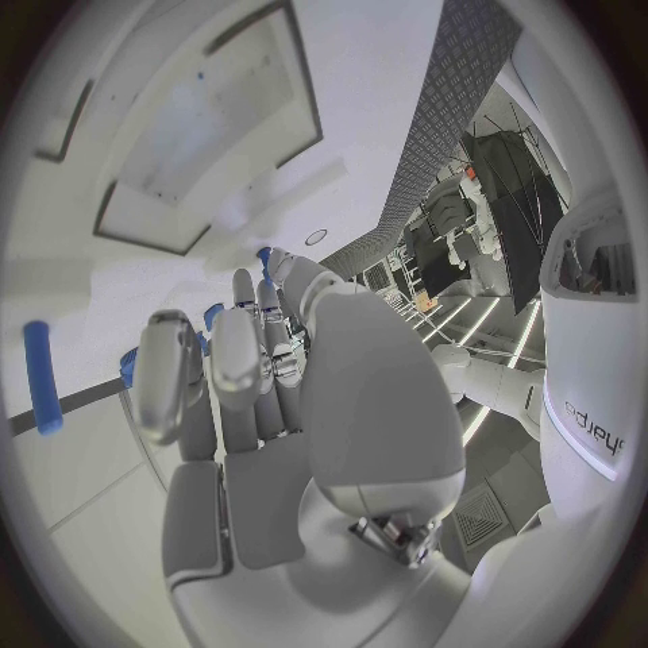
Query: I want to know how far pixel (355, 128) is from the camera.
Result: Approx. 6.9 centimeters.
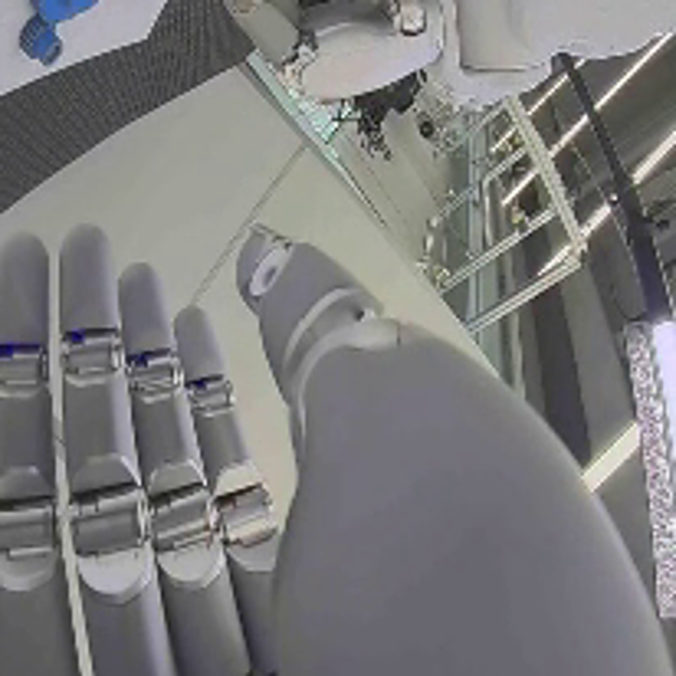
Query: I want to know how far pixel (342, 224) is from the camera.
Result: Approx. 135.9 centimeters.
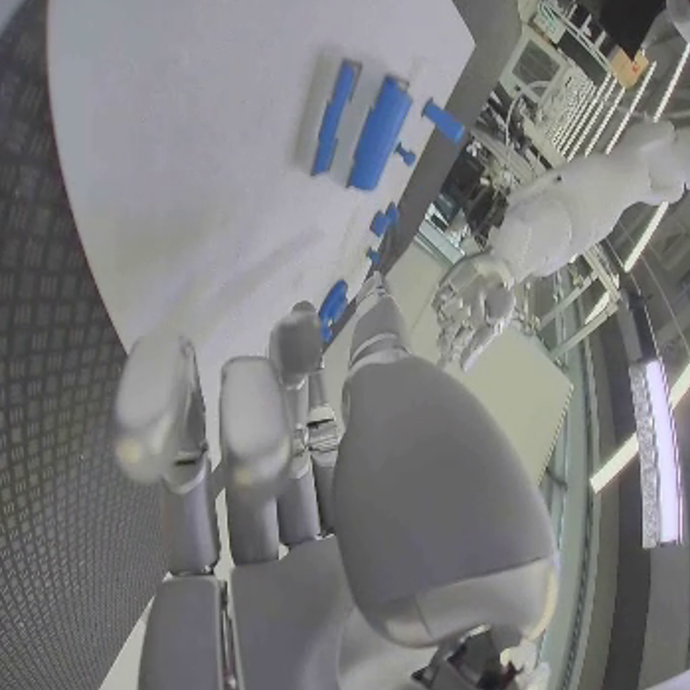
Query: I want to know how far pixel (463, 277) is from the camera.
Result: Approx. 34.7 centimeters.
